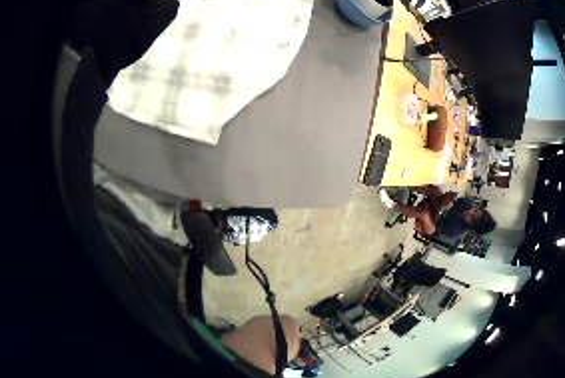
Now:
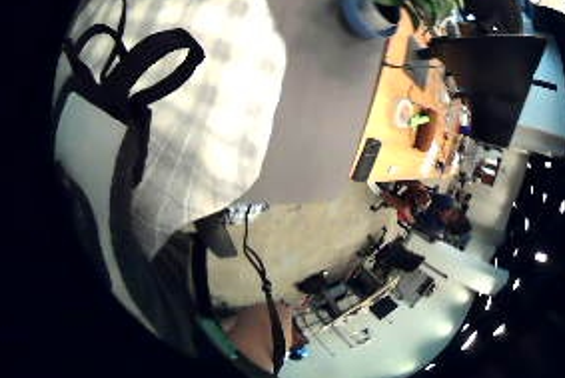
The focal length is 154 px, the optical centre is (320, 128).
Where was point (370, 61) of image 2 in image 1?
[369, 51]
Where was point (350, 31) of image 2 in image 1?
[346, 20]
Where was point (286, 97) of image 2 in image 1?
[287, 79]
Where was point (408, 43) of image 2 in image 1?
[406, 38]
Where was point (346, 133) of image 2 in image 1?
[352, 122]
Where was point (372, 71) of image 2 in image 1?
[372, 61]
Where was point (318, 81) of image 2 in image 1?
[319, 67]
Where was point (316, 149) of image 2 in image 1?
[321, 137]
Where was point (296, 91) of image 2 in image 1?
[297, 75]
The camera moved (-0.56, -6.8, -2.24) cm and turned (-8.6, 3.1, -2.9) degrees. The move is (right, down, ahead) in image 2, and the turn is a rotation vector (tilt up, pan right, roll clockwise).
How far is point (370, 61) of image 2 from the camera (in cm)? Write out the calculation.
Same point in image 1: (369, 51)
Lens distortion: too large to triangulate
Depth ≈ 33.8 cm
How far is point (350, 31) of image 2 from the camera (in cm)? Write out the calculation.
Same point in image 1: (346, 20)
Lens distortion: too large to triangulate
Depth ≈ 29.7 cm
